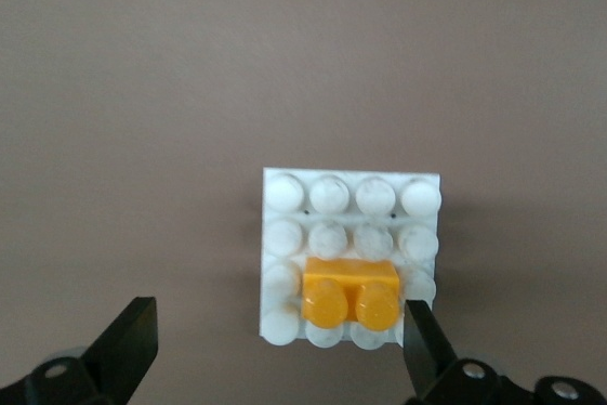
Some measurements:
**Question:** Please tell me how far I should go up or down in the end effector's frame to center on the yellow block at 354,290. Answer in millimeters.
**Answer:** 39mm down

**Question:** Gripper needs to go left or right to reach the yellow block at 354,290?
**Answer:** Right

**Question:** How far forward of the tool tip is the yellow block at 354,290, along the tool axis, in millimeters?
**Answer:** Roughly 107mm

